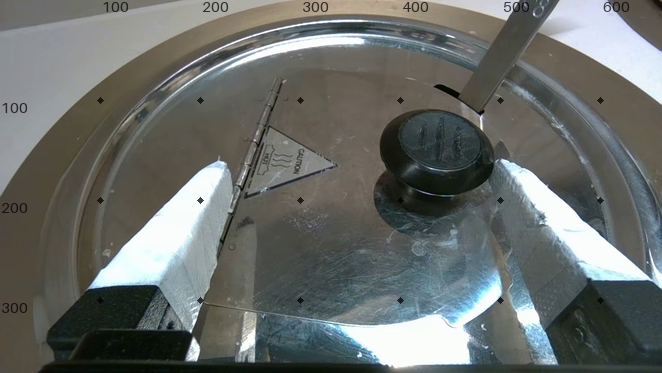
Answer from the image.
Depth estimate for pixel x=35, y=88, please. 199 millimeters
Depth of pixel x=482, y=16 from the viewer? 218 millimeters
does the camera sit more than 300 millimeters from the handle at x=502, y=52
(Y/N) N
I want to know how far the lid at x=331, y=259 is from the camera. 128 millimeters
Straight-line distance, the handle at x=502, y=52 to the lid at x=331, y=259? 131 millimeters
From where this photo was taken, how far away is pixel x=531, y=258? 100 millimeters
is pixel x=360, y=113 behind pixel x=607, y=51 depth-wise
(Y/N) N
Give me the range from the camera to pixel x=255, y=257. 129 millimeters
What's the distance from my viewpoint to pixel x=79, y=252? 129 millimeters
